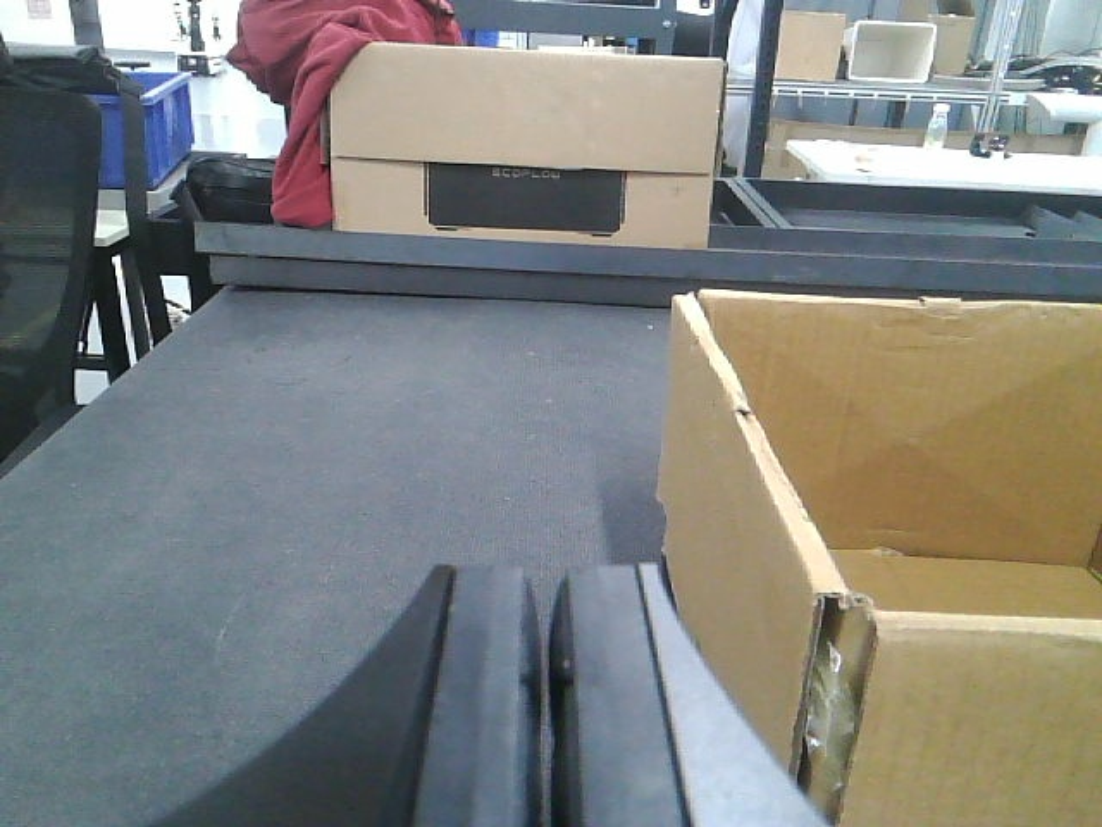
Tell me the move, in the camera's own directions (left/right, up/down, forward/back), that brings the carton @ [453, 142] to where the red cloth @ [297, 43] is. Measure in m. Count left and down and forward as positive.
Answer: 0.178, -0.110, -0.001
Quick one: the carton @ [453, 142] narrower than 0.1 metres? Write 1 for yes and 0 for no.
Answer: 0
